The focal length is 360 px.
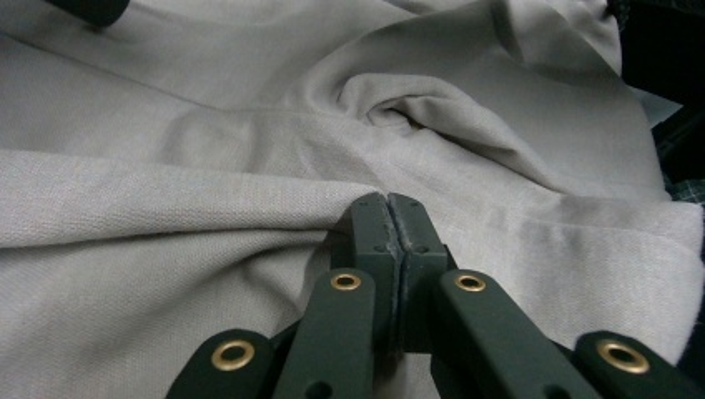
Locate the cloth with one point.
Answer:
(250, 206)

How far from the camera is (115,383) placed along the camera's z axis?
0.091 meters

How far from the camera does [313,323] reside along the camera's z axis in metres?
0.060

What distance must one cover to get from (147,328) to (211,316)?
1.6 cm

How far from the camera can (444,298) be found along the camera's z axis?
6.8 centimetres

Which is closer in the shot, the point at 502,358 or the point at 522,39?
the point at 502,358

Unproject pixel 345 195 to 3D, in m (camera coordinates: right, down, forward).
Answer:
(-0.002, -0.001, 0.111)

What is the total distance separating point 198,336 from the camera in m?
0.098

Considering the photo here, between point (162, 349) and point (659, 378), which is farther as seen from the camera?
point (162, 349)

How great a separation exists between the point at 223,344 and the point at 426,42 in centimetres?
19.0

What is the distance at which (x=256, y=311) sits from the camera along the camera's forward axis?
4.25 inches

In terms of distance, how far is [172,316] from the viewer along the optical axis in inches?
3.85

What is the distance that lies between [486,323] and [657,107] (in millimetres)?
1417

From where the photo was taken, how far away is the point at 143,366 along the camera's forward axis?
0.093 m

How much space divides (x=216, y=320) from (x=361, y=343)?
0.063 m

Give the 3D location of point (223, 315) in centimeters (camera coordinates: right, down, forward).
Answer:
(-3.7, 3.3, 10.4)

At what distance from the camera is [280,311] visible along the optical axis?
10.9cm

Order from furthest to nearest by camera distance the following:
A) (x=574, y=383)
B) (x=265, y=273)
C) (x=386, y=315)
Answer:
(x=265, y=273) → (x=386, y=315) → (x=574, y=383)
